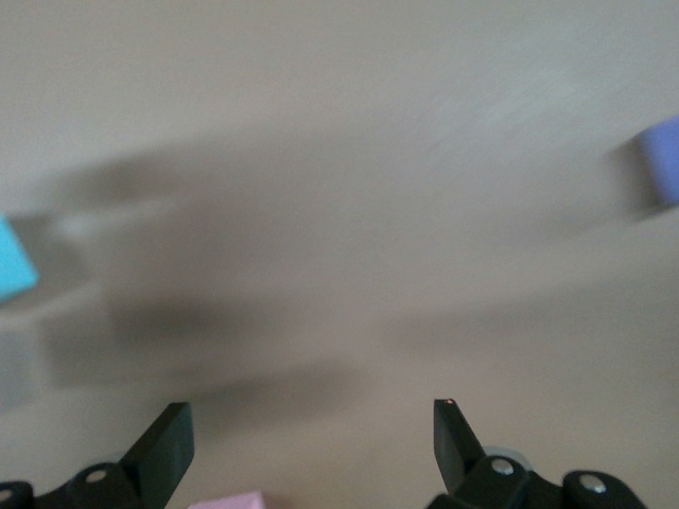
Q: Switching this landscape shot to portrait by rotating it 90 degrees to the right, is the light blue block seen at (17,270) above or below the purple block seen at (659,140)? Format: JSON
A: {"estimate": "above"}
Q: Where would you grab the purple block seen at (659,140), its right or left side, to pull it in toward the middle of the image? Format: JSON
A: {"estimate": "left"}
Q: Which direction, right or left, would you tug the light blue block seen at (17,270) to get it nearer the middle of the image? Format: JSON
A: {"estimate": "right"}
